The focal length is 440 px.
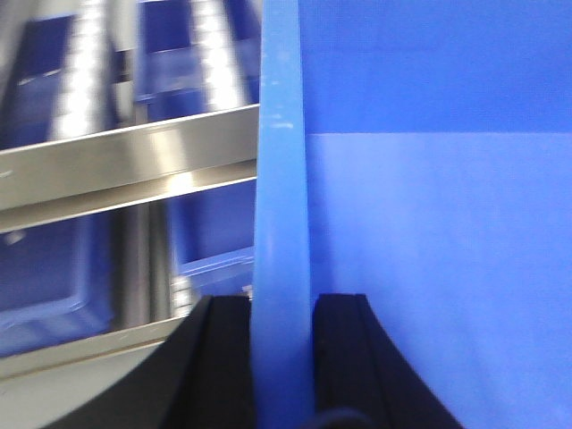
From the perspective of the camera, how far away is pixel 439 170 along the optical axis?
0.336 m

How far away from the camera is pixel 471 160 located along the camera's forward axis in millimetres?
340

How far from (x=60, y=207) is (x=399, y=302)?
1.074ft

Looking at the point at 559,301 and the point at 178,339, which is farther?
the point at 559,301

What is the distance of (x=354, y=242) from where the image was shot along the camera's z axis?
0.986 feet

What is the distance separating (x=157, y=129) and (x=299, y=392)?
0.307 metres

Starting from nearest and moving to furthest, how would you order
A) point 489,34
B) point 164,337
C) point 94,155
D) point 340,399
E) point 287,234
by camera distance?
point 340,399, point 287,234, point 489,34, point 94,155, point 164,337

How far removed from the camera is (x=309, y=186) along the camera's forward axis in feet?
1.028

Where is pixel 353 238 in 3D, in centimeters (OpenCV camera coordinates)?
(5.3, 3.0, 30.3)

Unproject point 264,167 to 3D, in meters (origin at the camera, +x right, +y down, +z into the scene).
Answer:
(-0.003, -0.007, 0.114)

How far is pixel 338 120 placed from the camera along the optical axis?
327 mm

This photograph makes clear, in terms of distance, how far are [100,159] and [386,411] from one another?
36.3cm

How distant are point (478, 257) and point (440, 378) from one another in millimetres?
86

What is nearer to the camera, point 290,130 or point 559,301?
point 290,130

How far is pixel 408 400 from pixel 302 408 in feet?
0.103

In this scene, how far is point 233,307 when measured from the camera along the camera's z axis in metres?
0.106

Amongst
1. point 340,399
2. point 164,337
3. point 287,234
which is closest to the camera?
point 340,399

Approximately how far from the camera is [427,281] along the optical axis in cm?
28.5

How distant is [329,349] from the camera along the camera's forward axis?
0.291 ft

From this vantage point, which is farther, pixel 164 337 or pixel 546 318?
pixel 164 337

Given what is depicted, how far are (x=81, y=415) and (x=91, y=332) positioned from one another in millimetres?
855

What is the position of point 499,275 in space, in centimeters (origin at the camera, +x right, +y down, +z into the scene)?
(14.7, 5.3, 29.4)

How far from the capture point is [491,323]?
282mm
